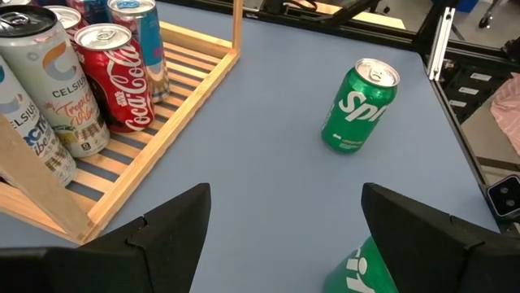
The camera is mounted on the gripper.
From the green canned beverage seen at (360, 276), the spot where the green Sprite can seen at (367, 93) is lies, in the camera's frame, 5.1 centimeters right, 15.9 centimeters up and 11.4 centimeters forward.
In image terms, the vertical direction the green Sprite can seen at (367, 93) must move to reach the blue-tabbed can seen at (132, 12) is up.
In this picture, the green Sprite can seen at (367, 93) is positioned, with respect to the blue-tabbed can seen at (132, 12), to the right.
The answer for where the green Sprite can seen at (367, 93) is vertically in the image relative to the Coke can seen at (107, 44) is down.
